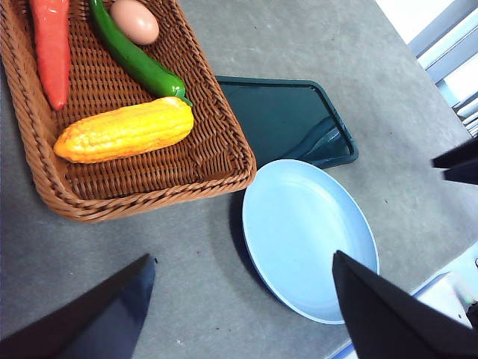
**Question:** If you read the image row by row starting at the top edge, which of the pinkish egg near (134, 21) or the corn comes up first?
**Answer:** the pinkish egg

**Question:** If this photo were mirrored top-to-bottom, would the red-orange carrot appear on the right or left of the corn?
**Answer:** left

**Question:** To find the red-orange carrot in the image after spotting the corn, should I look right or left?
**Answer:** left

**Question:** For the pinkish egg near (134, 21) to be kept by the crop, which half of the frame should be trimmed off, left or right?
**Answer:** right

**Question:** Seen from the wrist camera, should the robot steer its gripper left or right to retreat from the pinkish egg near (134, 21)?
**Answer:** right

